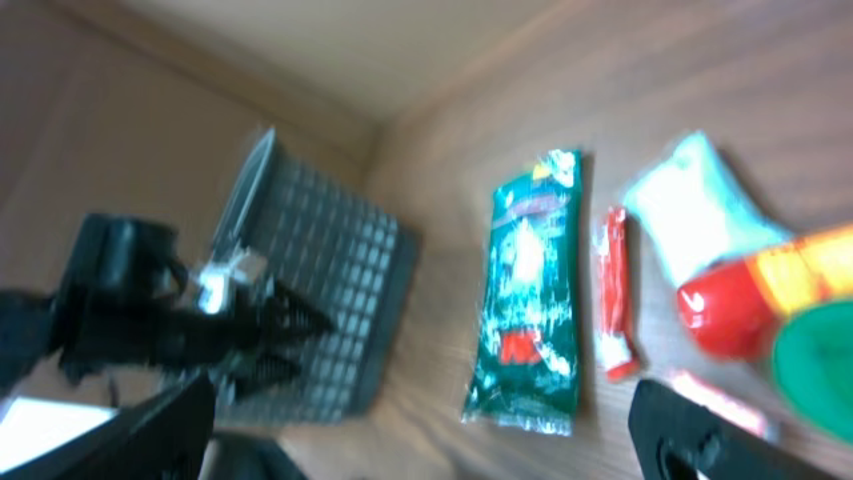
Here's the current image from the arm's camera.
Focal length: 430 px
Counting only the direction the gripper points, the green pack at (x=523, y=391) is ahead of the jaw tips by 9.8 inches.
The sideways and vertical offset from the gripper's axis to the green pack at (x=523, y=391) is 3.8 inches to the right and 9.3 inches down.
